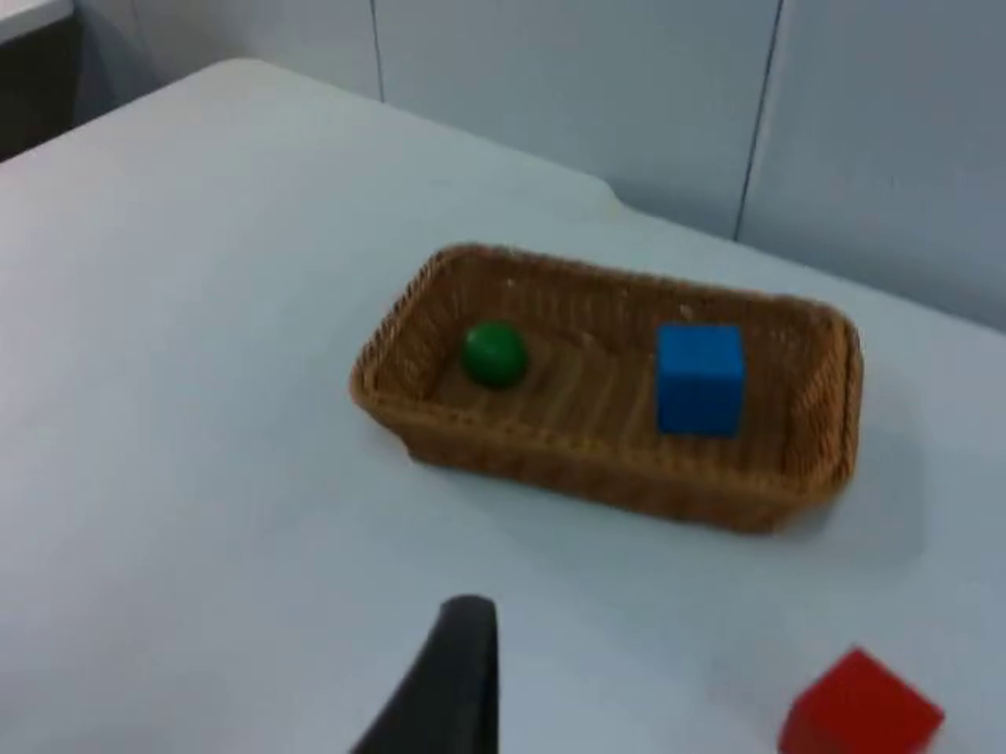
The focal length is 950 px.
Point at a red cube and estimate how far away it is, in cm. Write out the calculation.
Location: (859, 712)
Edges: (794, 700), (931, 700)
Size in pixels = 931 − 794 = 137 px
Actual size ≈ 6.1 cm
Distance from the camera = focal length × actual size ÷ size in pixels = 950 × 6.1 ÷ 137 = 42.3 cm
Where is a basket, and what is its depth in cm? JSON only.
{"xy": [583, 462], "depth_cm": 53.4}
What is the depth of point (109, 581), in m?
0.550
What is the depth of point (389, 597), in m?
0.539
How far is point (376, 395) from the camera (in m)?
0.566
